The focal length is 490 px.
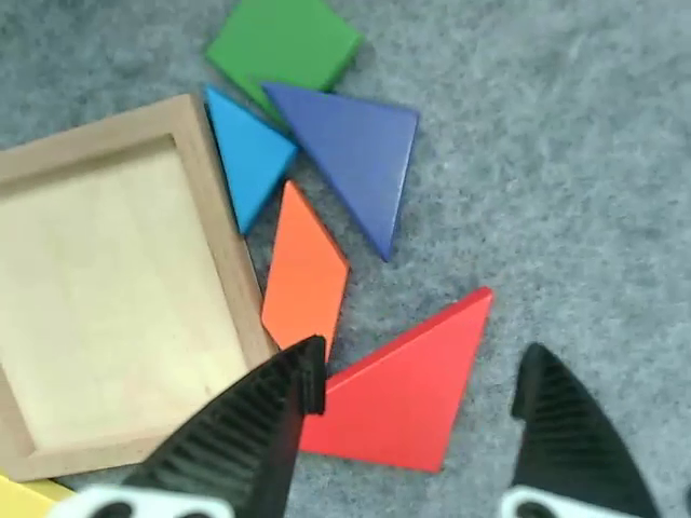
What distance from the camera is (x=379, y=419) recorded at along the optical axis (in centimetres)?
16.4

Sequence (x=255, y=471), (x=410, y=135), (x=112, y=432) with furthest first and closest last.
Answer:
(x=112, y=432) → (x=410, y=135) → (x=255, y=471)

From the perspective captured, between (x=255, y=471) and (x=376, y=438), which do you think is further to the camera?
(x=376, y=438)

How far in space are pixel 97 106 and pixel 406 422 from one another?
149 mm

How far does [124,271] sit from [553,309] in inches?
5.81

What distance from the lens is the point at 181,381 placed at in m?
0.180

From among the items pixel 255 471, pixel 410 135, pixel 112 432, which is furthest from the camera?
pixel 112 432

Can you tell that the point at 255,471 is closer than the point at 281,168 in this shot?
Yes

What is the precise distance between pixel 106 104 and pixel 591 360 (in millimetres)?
184

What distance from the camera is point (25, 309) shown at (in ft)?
0.595

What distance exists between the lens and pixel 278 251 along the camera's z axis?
159 millimetres

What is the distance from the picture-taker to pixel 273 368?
10.8 cm

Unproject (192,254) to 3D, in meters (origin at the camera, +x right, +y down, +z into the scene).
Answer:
(-0.057, -0.002, 0.168)

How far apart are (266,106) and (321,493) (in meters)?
0.140

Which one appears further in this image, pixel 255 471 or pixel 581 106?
pixel 581 106

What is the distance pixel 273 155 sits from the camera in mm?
153

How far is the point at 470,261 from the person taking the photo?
0.160 m

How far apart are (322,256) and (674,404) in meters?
0.128

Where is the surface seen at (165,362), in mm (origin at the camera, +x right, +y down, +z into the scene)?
(-70, 38, 179)

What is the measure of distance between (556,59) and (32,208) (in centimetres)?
18.1

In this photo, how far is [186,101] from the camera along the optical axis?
0.500 ft

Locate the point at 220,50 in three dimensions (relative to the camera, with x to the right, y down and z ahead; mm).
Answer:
(-42, -64, 148)

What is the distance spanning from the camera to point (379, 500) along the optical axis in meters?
0.182
